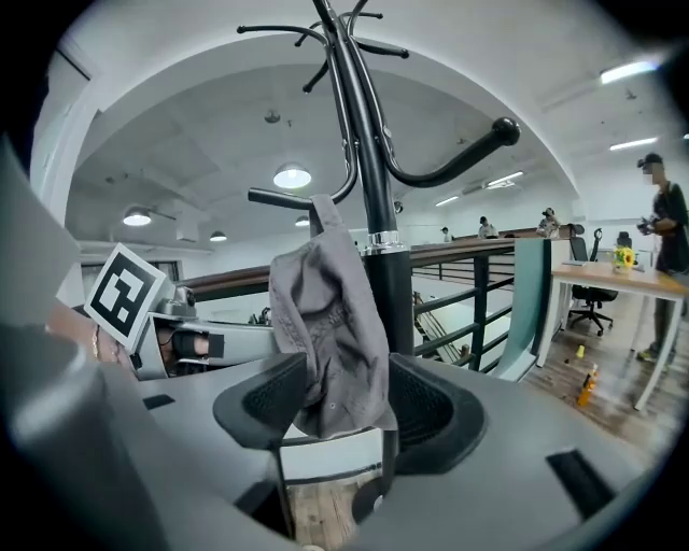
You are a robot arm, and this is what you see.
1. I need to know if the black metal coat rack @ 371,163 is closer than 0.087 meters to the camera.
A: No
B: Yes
A: No
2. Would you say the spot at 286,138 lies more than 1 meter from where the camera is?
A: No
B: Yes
B: Yes
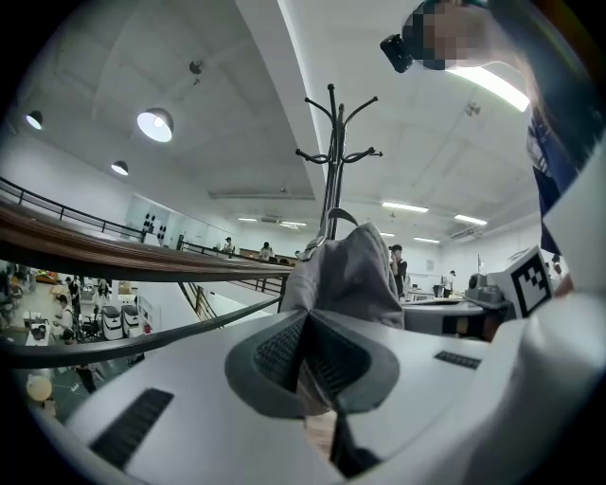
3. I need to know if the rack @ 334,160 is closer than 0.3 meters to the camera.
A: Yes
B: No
B: No
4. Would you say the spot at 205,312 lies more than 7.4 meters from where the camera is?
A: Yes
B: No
B: No
